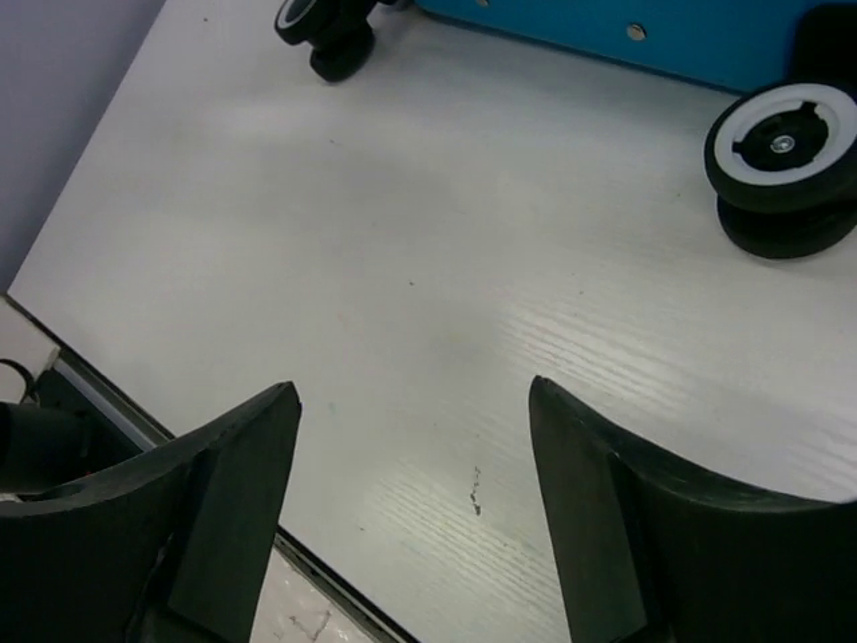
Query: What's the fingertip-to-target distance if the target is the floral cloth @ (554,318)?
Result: I'd need a view that shows the floral cloth, and this one doesn't.
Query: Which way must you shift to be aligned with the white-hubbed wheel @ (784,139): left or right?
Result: right
